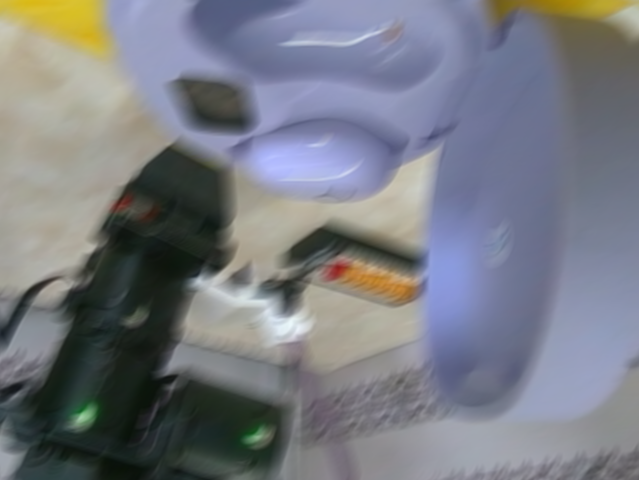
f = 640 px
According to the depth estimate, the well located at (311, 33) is 6.7 cm from the camera.
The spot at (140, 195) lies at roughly 33.8 cm from the camera.
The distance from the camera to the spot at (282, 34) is 6.7 cm.
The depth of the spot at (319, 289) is 65.8 cm.
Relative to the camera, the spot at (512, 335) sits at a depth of 7.5 cm.
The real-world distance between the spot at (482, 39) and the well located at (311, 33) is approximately 1.7 cm.
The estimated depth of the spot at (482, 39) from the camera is 6.4 cm.
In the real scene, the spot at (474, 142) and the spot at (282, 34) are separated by 3.4 cm, point to point.
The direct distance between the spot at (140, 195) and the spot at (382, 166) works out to 27.4 cm.
